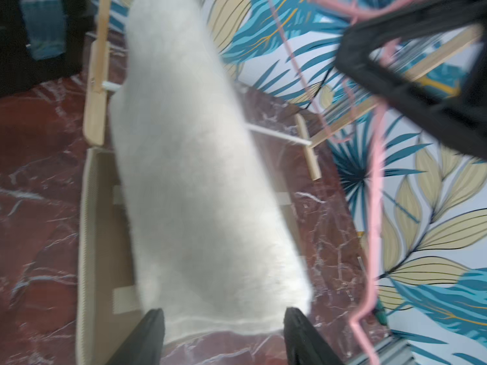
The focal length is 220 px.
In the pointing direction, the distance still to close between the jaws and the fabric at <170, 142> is 12.3 cm.
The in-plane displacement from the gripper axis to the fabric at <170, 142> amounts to 4.5 cm left and 4.0 cm up.
